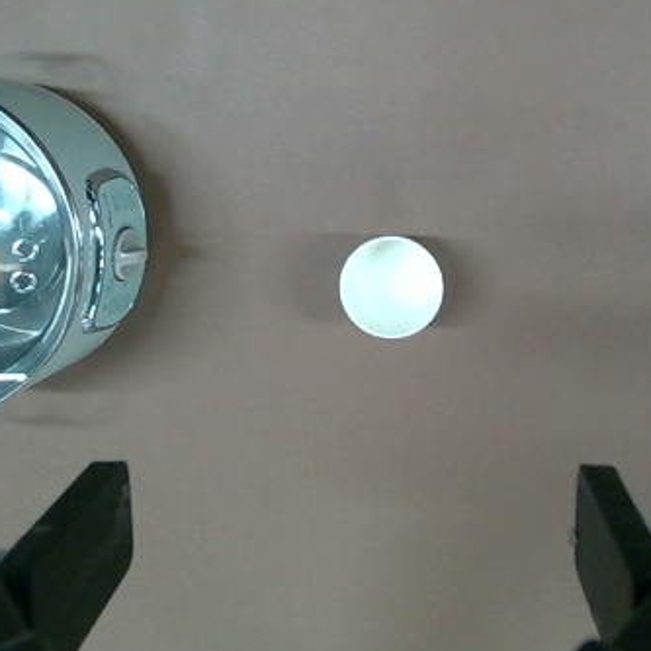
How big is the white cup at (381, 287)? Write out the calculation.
True size ≈ 7.5 cm
Edge pixels: (341, 287), (442, 287)
Size in pixels = 442 - 341 = 101 px
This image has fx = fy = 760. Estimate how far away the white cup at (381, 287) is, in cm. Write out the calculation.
Distance = focal length × true size / size in pixels = 760 × 7.5 / 101 = 56.4 cm
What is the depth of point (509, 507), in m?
0.663
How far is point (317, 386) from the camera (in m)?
0.659
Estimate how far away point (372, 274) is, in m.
0.569
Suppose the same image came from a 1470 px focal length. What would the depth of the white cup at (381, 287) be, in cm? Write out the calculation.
Distance = focal length × true size / size in pixels = 1470 × 7.5 / 101 = 109.2 cm
